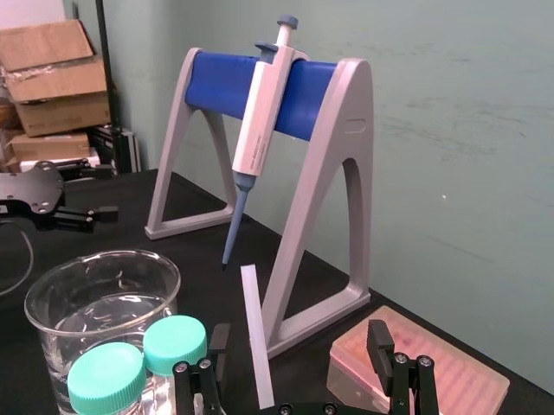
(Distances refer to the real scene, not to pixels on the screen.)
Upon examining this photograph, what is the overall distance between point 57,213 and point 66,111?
5.052 feet

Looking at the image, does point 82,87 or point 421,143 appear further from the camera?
point 82,87

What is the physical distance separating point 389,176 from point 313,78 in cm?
44.7

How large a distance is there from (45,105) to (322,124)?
5.665 feet

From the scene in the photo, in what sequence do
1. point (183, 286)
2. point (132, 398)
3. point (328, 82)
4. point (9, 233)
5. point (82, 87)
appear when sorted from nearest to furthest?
point (132, 398) < point (328, 82) < point (183, 286) < point (9, 233) < point (82, 87)

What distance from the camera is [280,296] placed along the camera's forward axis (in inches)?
12.17

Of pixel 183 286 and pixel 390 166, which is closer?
pixel 183 286

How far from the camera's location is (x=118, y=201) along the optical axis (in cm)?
64.0

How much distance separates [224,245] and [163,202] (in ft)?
0.368

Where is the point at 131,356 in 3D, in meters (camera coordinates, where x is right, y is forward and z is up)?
(-0.077, 0.174, -0.074)

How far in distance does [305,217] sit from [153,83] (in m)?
1.364

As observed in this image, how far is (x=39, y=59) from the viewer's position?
57.86 inches

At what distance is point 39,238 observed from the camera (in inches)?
19.90

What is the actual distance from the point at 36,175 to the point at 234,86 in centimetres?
23.7

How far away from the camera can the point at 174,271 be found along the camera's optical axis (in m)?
0.252

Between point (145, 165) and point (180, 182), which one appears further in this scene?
point (145, 165)

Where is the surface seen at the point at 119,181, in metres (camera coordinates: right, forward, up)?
(-0.346, 0.731, 0.069)

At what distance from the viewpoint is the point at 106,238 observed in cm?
51.7

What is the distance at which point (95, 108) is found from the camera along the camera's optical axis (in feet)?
5.412

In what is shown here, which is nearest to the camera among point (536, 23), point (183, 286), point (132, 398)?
point (132, 398)

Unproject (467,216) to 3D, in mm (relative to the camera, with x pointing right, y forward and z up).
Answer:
(332, 603, -6)

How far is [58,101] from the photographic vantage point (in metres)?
1.556

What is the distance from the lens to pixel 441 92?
23.12 inches
